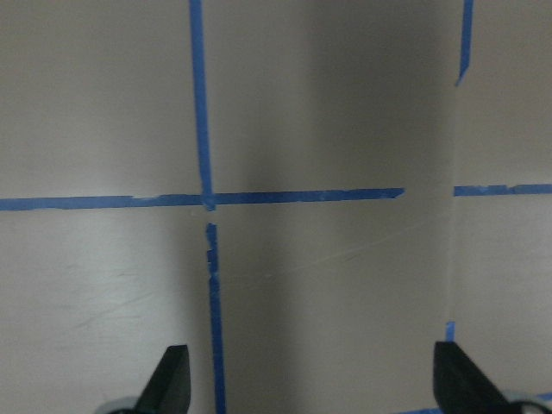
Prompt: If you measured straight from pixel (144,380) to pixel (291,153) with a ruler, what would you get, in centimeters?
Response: 26.5cm

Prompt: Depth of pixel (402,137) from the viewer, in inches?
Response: 15.2in

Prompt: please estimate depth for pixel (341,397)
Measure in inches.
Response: 16.5in

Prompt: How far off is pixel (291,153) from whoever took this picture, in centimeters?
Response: 37.6cm

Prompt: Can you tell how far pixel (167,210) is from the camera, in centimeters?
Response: 37.1cm

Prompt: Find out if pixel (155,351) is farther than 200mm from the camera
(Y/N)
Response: Y

